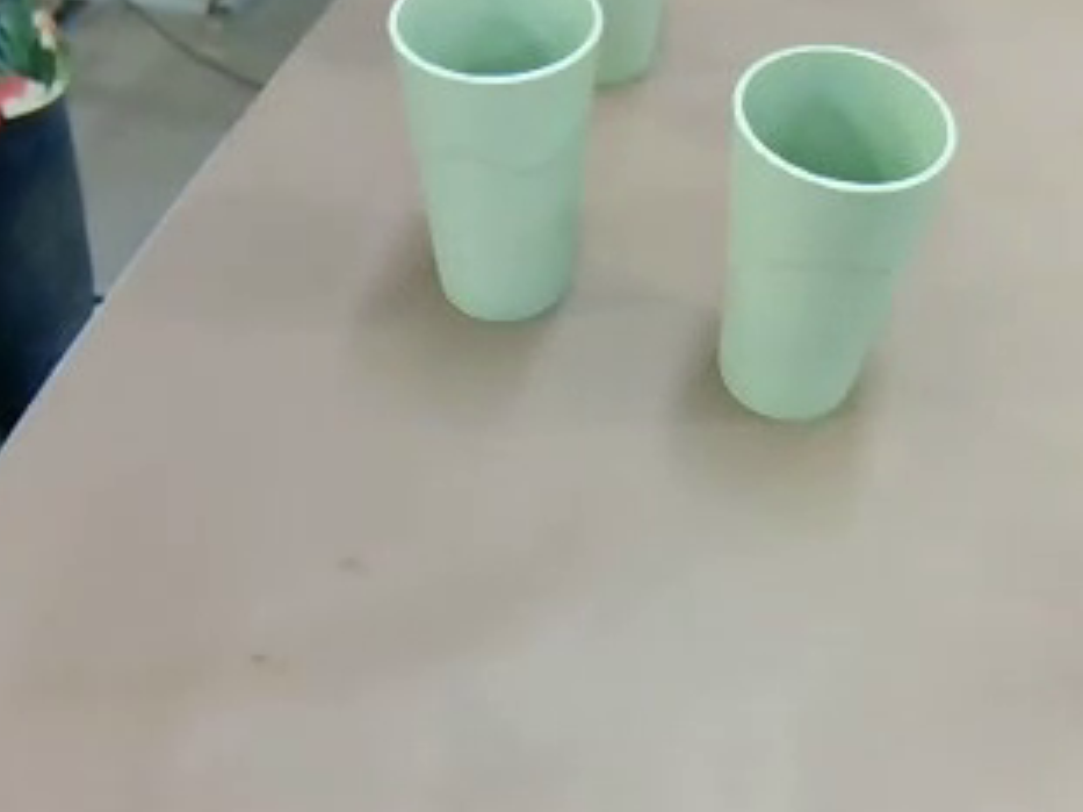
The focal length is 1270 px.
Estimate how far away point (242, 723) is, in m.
0.508
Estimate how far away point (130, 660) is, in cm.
52.2
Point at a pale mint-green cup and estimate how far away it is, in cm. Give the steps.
Position in the image: (844, 137)
Edges: (731, 228), (915, 239)
Size in the image = √((915 - 731)² + (239 - 228)²) = 184 px
True size ≈ 7.4 cm
Distance from the camera = focal length × true size / size in the image = 1270 × 7.4 / 184 = 51.1 cm
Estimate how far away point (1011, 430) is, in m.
0.586
